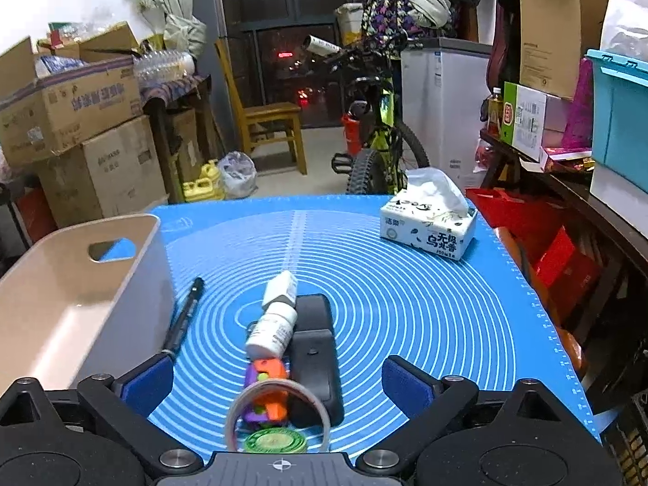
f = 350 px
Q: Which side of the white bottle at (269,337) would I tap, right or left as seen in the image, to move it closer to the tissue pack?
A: left
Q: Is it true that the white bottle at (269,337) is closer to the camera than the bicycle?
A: yes
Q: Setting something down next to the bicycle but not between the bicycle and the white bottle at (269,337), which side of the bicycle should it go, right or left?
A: right
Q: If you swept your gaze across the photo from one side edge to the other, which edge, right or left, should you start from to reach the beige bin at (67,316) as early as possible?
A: left
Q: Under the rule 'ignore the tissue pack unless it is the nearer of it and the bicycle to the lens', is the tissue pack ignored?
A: no
